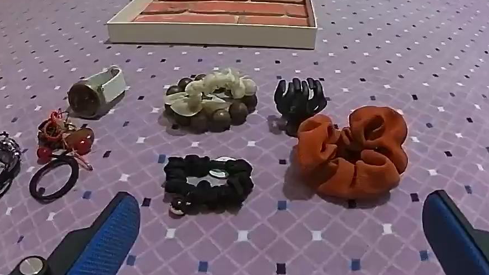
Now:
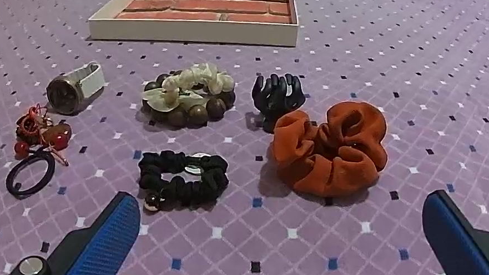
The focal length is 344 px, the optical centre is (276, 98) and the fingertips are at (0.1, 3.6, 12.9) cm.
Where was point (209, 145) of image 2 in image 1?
[233, 149]
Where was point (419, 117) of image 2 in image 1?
[438, 119]
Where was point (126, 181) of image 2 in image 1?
[151, 186]
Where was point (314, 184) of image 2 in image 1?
[337, 187]
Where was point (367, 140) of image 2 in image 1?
[389, 143]
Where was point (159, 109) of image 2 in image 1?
[182, 114]
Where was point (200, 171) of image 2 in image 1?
[225, 175]
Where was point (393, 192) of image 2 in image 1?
[414, 194]
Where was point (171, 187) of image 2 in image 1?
[197, 191]
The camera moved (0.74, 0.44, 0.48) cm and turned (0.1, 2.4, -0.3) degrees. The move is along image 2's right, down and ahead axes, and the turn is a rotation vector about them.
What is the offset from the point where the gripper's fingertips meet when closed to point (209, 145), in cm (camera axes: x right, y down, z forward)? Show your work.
Same point in image 1: (233, 149)
Lens distortion: small
Without the rotation = (233, 149) rotated by (-0.1, -2.4, 0.3) degrees = (218, 150)
Disparity in x = 218 − 209 = 9 px, too small to triangulate
Depth by eye ≈ 29.6 cm
Right of the camera = (x − centre x) × depth / focal length = (209 − 276) × 29.6 / 344 = -5.8 cm
Down from the camera = (y − centre y) × depth / focal length = (145 − 98) × 29.6 / 344 = 4.0 cm
From the fingertips = (right, down, depth) − fingertips = (-5.8, 4.0, 29.6) − (0.1, 3.6, 12.9) = (-5.9, 0.4, 16.7) cm
Between the fingers? no
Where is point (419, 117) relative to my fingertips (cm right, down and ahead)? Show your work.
Same point in image 1: (438, 119)
Lens distortion: too large to triangulate
Depth by eye ≈ 34.6 cm
Right of the camera ≈ 15.4 cm
Down from the camera ≈ 2.0 cm
From the fingertips = (right, down, depth) − fingertips = (15.4, 2.0, 34.6) − (0.1, 3.6, 12.9) = (15.3, -1.6, 21.7) cm
Between the fingers? no
